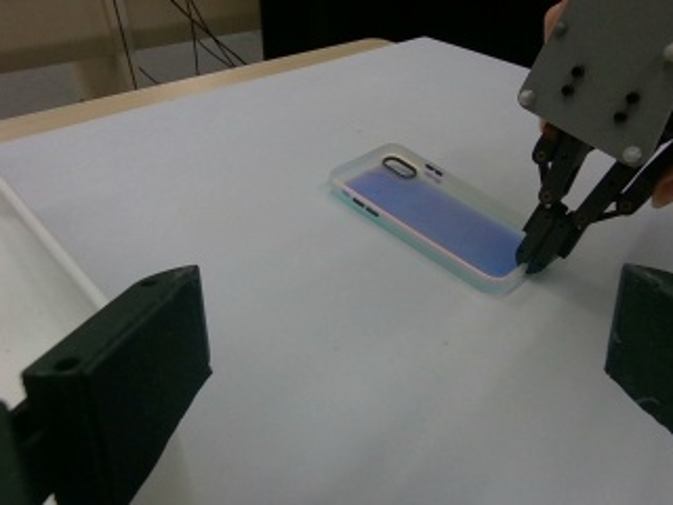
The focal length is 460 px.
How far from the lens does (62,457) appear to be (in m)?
0.06

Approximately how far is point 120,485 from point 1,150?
381 mm

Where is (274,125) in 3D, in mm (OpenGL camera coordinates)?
(-55, 113, -412)

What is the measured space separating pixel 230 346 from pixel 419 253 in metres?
0.13

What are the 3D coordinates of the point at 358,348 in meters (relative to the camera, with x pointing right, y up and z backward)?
(0.011, -0.047, -0.223)

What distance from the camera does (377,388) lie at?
8.10 inches

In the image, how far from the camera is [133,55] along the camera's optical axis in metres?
1.61

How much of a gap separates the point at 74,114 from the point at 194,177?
0.691ft

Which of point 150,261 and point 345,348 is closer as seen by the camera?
point 345,348

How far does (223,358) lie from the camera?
216mm

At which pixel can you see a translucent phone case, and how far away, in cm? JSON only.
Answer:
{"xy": [432, 215], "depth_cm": 31.3}

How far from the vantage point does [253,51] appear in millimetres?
1926

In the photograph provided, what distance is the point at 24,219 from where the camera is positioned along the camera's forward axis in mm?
141

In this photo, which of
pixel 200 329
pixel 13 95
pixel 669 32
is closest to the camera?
pixel 200 329

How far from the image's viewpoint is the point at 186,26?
167.1cm

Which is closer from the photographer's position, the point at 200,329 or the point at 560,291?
the point at 200,329

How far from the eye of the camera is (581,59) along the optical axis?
0.16 meters

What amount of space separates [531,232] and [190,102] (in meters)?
0.34
